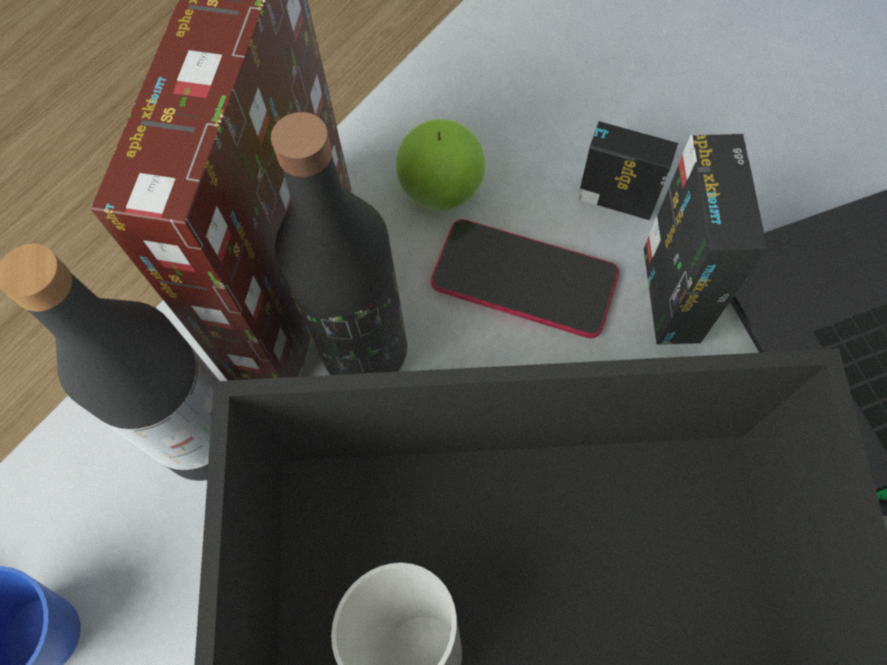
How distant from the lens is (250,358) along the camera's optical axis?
0.61m

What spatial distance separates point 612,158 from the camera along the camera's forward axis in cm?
68.7

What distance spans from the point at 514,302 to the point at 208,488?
32.6 centimetres

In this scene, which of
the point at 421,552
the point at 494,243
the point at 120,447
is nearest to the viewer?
the point at 421,552

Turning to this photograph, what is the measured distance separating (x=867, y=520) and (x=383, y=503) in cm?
34.7

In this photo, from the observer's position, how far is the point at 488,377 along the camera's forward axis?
0.51m

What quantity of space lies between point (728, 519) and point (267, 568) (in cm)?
35.8

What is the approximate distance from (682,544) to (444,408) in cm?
23.1

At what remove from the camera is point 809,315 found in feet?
2.28

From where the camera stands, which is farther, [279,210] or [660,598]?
[660,598]

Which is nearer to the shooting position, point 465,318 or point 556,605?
point 556,605

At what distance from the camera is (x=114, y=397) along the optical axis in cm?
48.4

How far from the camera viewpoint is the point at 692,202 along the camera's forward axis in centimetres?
58.2

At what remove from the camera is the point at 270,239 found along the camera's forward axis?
561mm

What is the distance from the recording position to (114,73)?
1894mm

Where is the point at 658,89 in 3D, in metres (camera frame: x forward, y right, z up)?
(0.809, 0.216, 0.244)

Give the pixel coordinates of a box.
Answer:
(626, 170)

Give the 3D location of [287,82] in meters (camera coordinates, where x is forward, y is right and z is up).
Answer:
(0.543, -0.105, 0.169)
